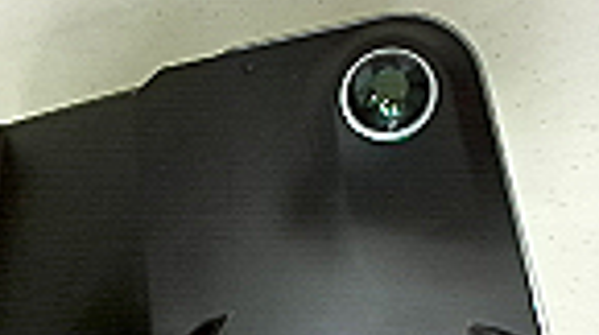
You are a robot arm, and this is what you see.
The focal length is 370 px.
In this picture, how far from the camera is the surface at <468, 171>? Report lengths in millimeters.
About 206 mm from the camera.

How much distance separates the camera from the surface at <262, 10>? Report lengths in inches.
About 20.7 in.

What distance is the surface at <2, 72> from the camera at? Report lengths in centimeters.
It's 62.5 cm away.

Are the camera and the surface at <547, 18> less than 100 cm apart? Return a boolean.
True

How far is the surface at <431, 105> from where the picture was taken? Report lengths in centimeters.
Roughly 20.6 cm from the viewpoint.

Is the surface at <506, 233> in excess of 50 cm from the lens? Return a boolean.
False

